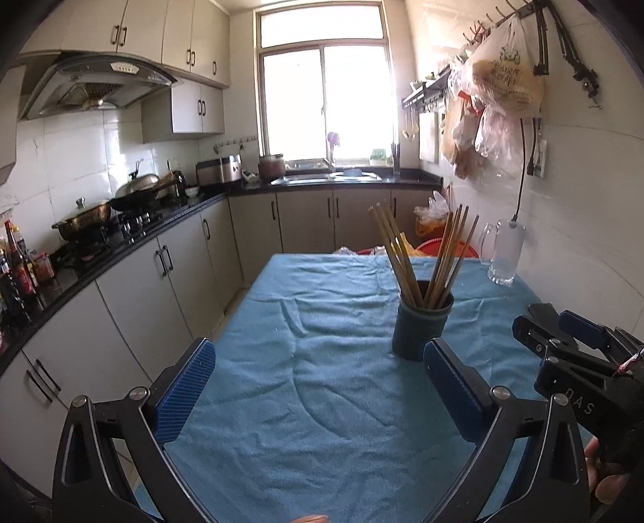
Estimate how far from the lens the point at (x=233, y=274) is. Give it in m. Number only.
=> 1.75
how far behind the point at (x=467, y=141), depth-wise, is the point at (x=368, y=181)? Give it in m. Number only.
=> 0.68
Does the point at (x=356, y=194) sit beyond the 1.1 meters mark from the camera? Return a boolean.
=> true
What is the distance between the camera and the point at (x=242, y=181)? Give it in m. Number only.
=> 1.86
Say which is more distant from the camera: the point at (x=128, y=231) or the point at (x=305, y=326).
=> point at (x=128, y=231)
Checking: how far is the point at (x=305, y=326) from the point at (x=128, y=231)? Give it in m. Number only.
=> 0.99
